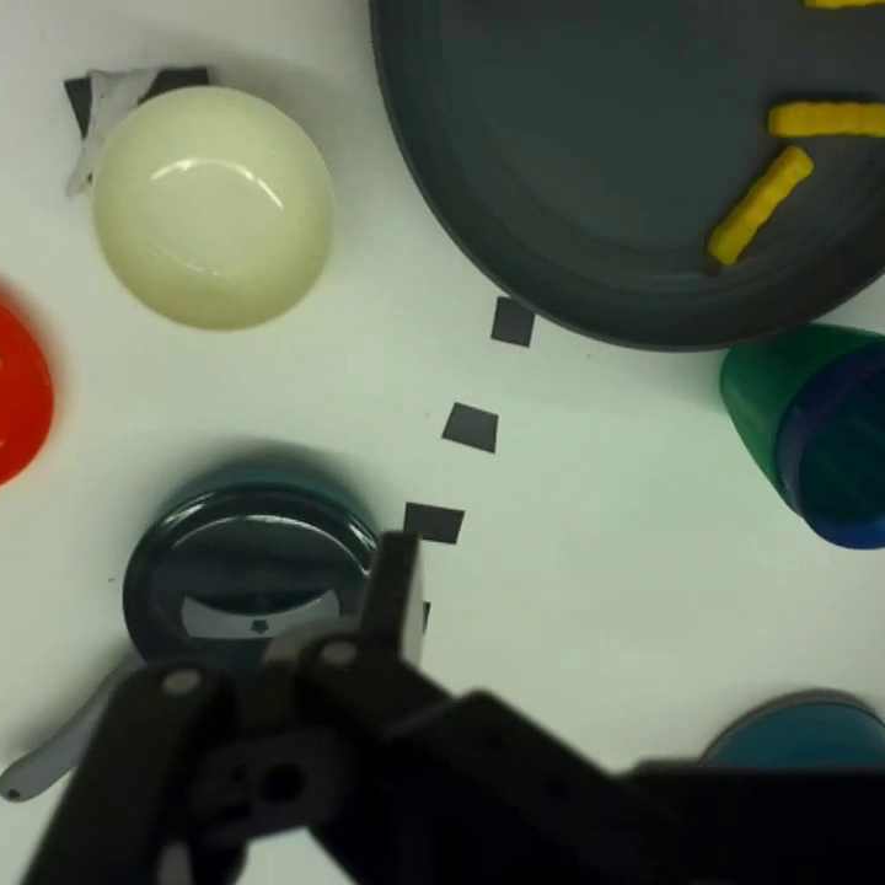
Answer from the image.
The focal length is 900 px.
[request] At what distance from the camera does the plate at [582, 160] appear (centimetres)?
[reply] 36.4 cm
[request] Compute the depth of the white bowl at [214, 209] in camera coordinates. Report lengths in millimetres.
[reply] 340 mm
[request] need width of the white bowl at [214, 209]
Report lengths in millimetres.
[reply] 83 mm
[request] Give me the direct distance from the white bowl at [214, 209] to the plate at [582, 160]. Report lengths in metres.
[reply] 0.145 m
